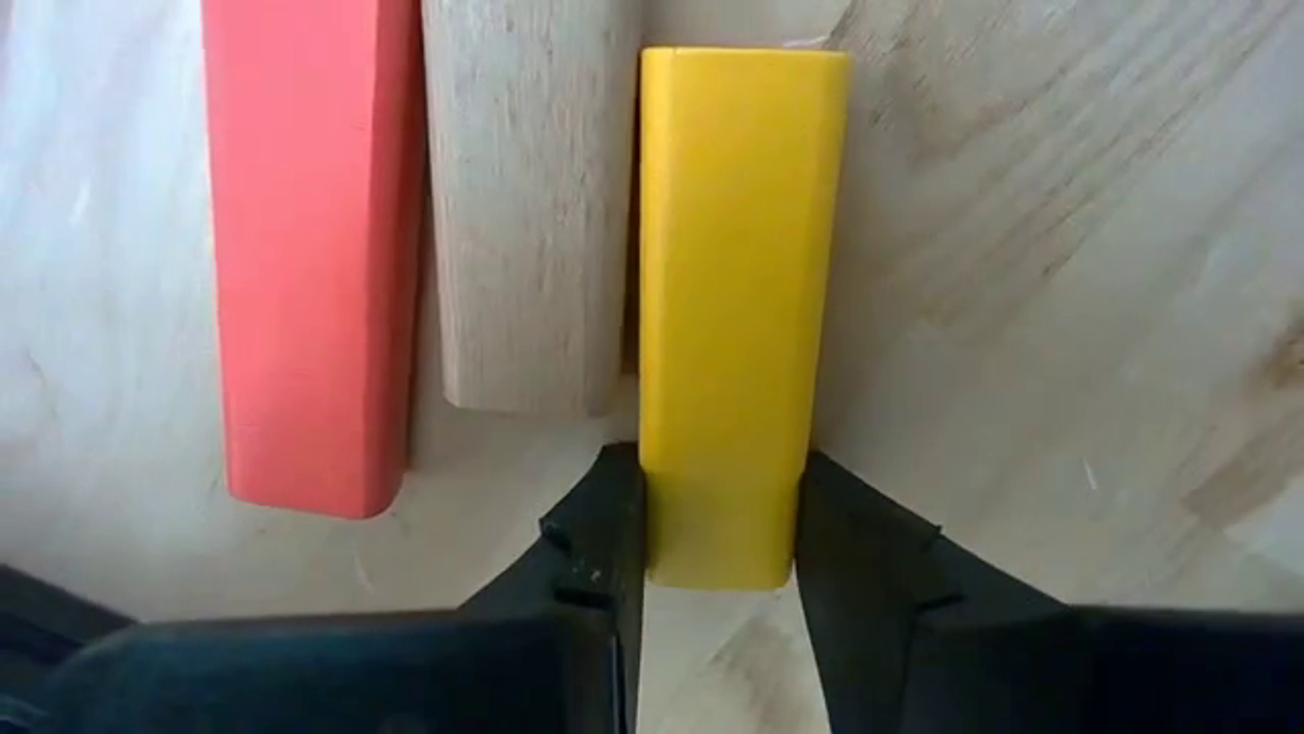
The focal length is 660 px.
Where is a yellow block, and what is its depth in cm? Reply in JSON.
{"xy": [744, 109], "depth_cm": 7.4}
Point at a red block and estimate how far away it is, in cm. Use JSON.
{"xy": [314, 60], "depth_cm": 7.6}
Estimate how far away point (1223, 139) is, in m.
0.088
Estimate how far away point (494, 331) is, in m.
0.088
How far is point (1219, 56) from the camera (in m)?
0.084
